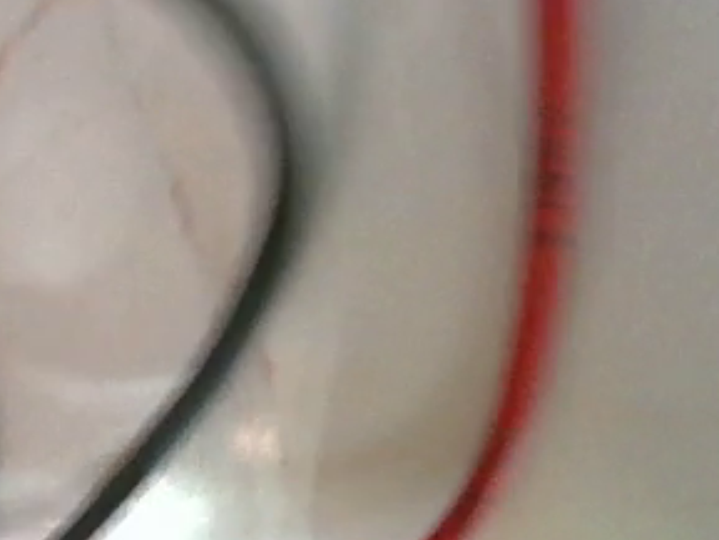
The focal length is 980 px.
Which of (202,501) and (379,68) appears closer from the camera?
(379,68)

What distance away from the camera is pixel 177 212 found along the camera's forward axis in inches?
3.21

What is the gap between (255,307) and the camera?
8.3 cm

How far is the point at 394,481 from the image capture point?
85 mm

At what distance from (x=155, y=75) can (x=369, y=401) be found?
3.2cm

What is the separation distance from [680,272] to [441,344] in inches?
0.71

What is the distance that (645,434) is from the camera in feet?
0.25

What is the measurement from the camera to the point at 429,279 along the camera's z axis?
0.08m

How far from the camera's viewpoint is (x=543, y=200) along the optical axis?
0.238 ft

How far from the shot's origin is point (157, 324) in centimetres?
8.7

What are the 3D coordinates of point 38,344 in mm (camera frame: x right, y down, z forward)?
(-31, 7, 91)

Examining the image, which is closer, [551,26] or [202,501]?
[551,26]

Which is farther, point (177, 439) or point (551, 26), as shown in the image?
point (177, 439)

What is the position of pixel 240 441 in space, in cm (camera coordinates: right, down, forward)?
(-1.1, 1.6, 8.9)

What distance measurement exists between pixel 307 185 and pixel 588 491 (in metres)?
0.03

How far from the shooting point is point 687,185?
0.07m

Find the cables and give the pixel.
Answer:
(556, 115)
